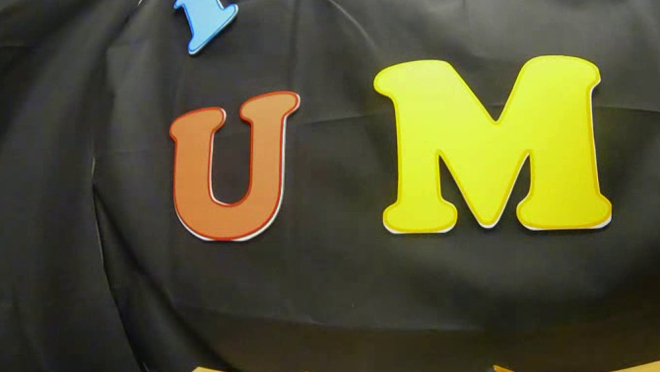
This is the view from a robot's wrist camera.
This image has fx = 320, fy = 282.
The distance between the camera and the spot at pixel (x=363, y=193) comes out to 45.2 centimeters.
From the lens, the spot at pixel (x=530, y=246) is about 36.8 centimeters away.
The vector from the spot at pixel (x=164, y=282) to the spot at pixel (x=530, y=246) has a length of 69.9 centimeters.
